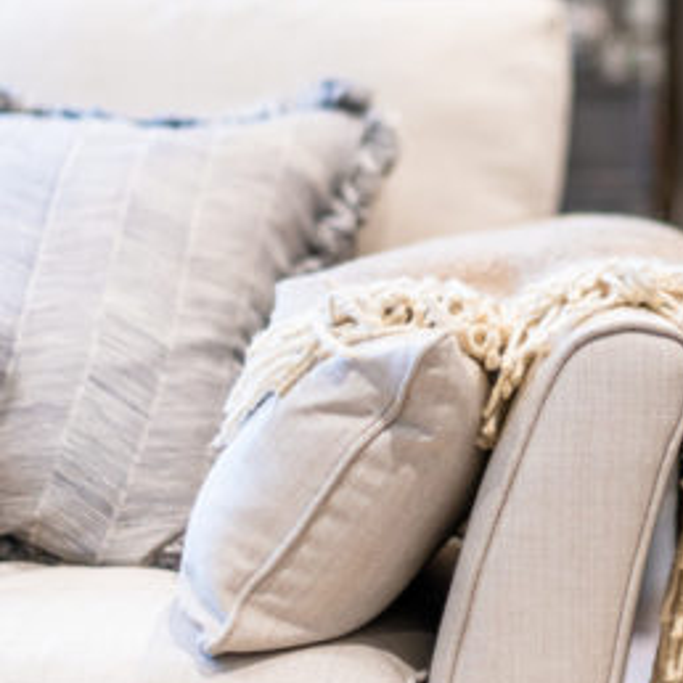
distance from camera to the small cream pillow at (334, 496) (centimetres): 216
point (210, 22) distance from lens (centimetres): 278
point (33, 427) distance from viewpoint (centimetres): 238
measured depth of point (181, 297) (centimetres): 243
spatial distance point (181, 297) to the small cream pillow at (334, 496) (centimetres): 37
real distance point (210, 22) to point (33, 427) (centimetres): 60
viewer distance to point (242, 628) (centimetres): 215
